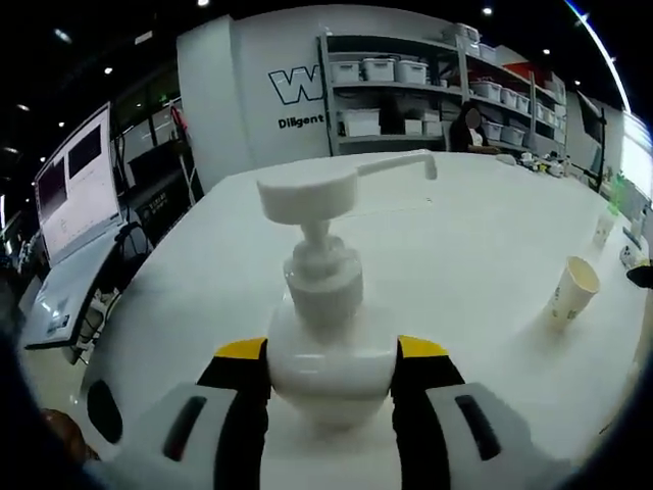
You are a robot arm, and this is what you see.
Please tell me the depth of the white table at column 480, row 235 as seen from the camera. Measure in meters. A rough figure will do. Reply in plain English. The white table at column 480, row 235 is at a depth of 0.34 m.
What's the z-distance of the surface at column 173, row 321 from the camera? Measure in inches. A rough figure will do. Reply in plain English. From where the picture was taken, the surface at column 173, row 321 is about 10 in away.
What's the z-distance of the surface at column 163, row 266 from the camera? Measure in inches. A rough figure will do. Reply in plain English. The z-distance from the camera to the surface at column 163, row 266 is 15 in.
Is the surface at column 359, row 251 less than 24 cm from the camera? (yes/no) No
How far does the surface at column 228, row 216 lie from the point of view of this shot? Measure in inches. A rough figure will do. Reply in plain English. The distance between the lens and the surface at column 228, row 216 is 21 in.
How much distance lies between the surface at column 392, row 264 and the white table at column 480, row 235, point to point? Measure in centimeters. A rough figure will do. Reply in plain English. Taking depth into account, the surface at column 392, row 264 and the white table at column 480, row 235 are 20 cm apart.
